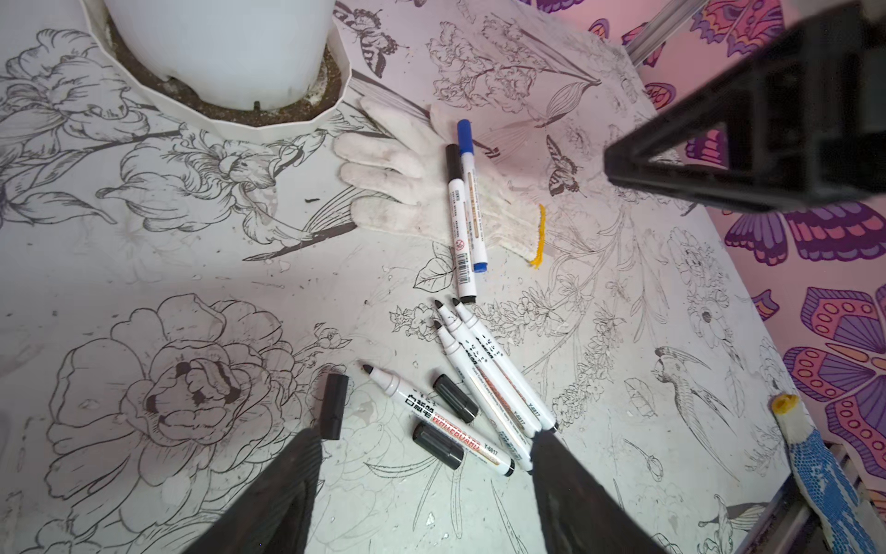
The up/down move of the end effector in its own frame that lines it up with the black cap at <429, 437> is 9.4 cm down.
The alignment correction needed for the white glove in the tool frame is 1.0 cm left and 3.0 cm up.
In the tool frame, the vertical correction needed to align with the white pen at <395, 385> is 6.6 cm down.
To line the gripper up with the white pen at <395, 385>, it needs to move 2.2 cm left.
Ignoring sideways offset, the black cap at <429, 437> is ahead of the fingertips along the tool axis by 7.3 cm.
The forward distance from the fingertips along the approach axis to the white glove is 21.1 cm.
